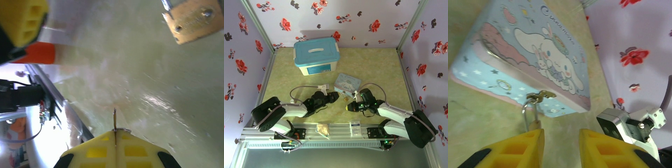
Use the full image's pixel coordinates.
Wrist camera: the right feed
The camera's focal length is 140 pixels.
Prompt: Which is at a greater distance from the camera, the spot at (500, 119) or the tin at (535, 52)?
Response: The spot at (500, 119).

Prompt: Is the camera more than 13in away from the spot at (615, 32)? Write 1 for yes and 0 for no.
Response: 1

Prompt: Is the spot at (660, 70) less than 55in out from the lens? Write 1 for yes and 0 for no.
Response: 1

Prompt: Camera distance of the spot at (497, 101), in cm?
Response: 17cm.

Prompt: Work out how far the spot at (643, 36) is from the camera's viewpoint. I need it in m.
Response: 0.60m.

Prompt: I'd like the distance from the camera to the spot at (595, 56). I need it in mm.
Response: 604mm.

